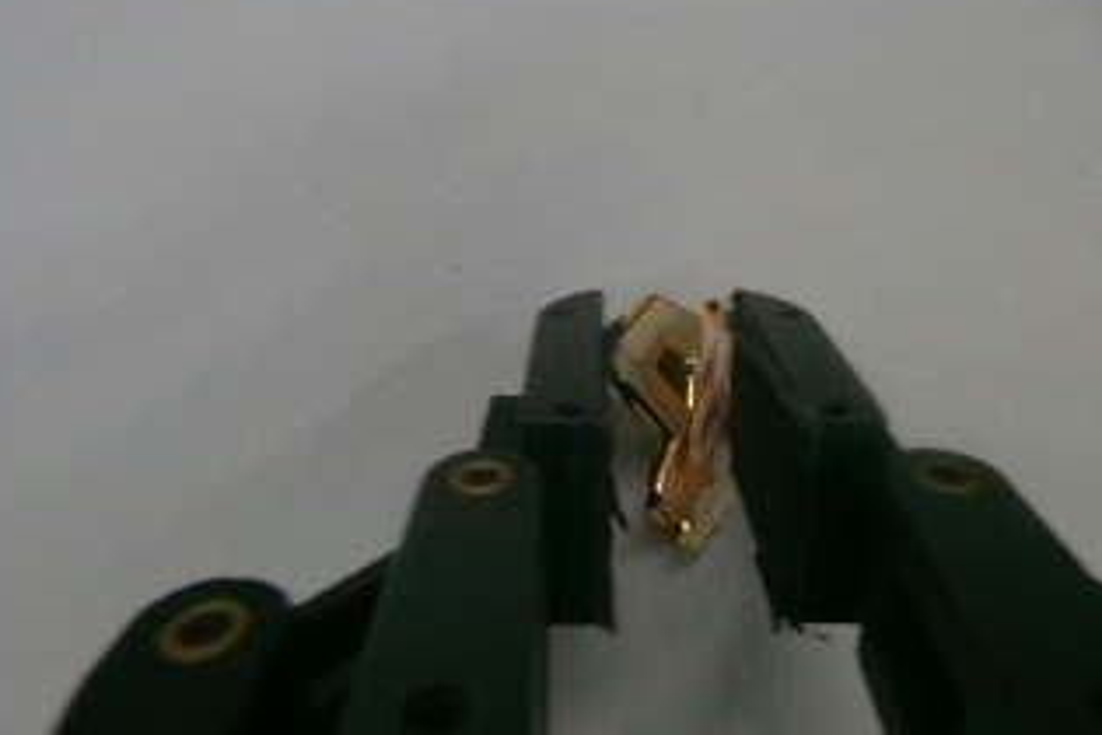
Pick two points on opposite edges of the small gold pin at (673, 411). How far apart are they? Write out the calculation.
True size: about 3.5 cm
Endpoints: (669, 302), (679, 546)
Apparent size = sqrt((679 - 669)^2 + (546 - 302)^2) = 244 px
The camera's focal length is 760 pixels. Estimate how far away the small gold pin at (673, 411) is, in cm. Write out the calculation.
Depth = focal length * true size / apparent size = 760 * 3.5 / 244 = 10.9 cm
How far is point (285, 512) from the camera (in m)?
0.110
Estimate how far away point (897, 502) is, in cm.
6.7
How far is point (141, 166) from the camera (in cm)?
13.6
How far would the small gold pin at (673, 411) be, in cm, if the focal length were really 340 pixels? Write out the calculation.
Depth = focal length * true size / apparent size = 340 * 3.5 / 244 = 4.9 cm
